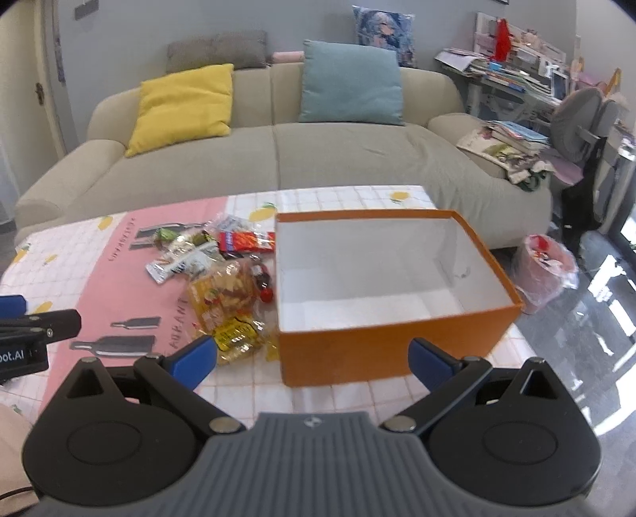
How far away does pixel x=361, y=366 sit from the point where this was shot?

That's 327 mm.

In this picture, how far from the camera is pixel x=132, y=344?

About 386 mm from the camera.

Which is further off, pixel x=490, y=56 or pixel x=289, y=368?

pixel x=490, y=56

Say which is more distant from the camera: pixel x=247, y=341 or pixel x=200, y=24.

Pixel x=200, y=24.

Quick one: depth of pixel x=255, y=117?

About 1203 mm from the camera.

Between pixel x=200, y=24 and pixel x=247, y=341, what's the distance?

About 1545 mm, straight-line.

